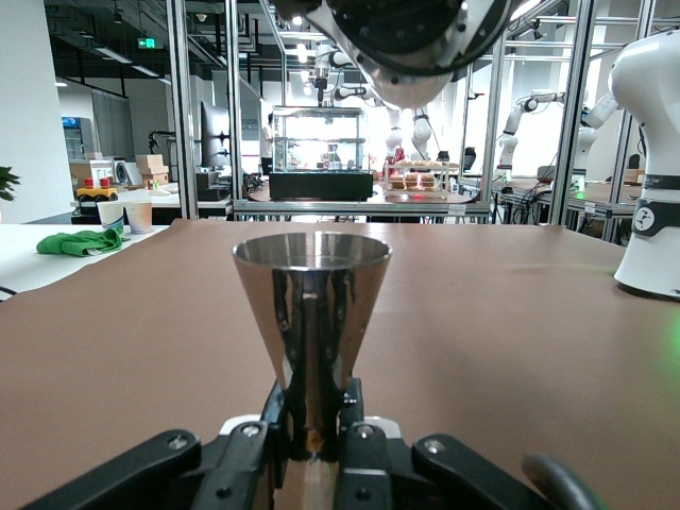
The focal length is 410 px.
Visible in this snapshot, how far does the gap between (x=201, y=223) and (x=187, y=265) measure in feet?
1.620

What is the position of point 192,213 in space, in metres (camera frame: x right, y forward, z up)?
(-0.463, 1.266, 0.144)

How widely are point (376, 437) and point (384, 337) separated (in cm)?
38.3

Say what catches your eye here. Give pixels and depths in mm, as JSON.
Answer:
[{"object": "jigger", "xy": [310, 320], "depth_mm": 106}]

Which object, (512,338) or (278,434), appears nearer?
(278,434)

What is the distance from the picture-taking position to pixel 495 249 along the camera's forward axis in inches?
38.07

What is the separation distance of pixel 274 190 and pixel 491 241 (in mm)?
1139

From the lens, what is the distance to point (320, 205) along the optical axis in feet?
6.038

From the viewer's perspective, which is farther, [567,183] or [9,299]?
[567,183]

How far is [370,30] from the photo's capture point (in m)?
0.284

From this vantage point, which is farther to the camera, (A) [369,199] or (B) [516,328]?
(A) [369,199]

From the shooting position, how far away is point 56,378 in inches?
15.37

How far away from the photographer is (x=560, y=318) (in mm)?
560

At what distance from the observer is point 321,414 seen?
125 millimetres

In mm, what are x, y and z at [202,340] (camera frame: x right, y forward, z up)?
(-163, 477, -94)

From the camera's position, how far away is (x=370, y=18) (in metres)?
0.280

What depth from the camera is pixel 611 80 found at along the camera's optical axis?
64.7 centimetres

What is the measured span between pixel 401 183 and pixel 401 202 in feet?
1.020
